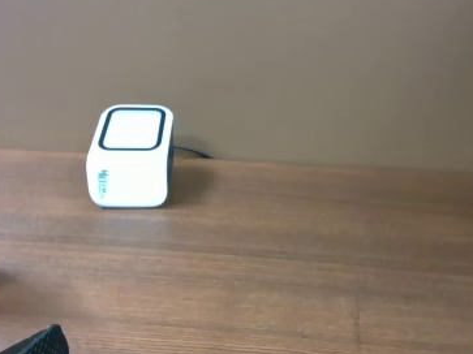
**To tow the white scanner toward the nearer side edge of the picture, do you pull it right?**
No.

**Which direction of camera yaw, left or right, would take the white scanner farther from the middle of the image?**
Right.

